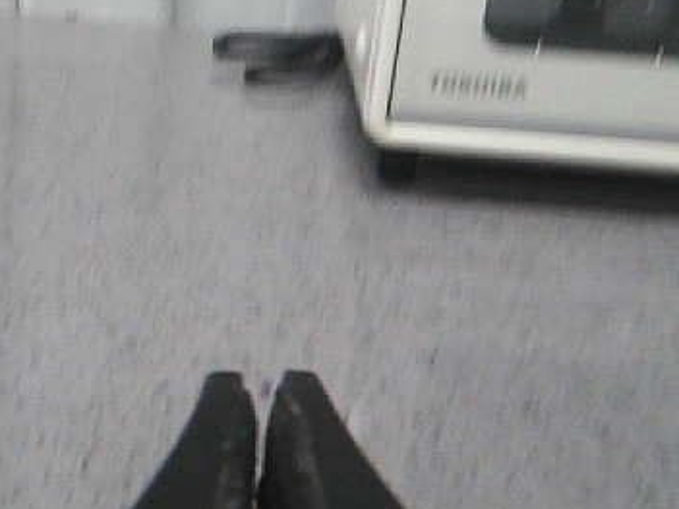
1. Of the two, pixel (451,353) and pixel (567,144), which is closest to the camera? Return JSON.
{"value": "pixel (451,353)"}
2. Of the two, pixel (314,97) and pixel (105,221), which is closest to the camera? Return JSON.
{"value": "pixel (105,221)"}
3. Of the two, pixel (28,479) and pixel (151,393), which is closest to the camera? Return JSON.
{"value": "pixel (28,479)"}
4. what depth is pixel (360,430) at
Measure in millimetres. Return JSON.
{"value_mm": 273}
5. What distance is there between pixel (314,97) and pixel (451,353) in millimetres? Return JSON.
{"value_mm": 259}
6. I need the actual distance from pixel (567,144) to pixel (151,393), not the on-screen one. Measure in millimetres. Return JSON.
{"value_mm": 201}
